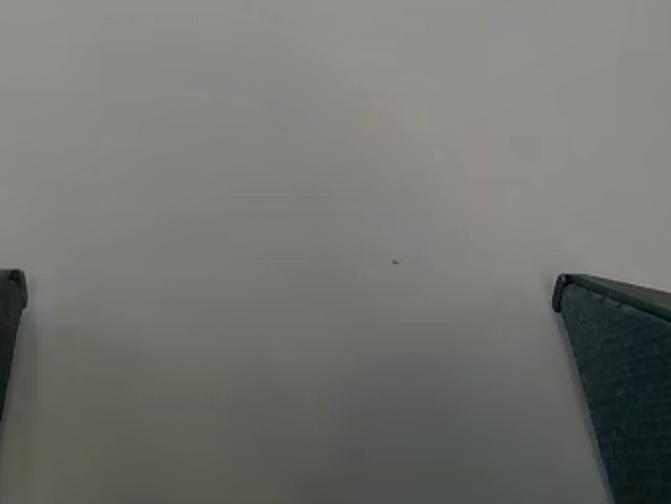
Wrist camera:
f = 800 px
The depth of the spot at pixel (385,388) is 10.1 centimetres.
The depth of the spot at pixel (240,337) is 10.2 centimetres.
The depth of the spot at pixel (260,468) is 9.2 centimetres.
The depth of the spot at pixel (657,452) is 8.2 centimetres.
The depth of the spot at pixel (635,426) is 8.6 centimetres.
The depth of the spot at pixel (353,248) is 11.3 centimetres.
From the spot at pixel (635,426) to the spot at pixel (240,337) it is 4.6 centimetres.
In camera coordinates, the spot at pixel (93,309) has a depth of 10.2 centimetres.
